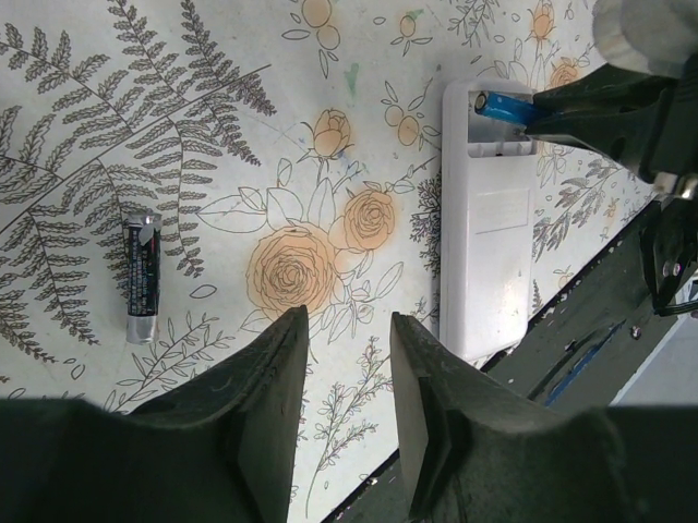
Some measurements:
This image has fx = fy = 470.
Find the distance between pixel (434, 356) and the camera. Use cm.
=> About 10.2 cm.
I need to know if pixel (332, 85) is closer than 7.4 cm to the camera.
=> No.
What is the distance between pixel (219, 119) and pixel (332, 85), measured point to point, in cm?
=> About 4.7 cm.
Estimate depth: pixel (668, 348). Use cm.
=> About 39.4 cm.
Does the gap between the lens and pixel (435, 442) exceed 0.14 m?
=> No.
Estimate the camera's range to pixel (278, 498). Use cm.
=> About 9.7 cm.
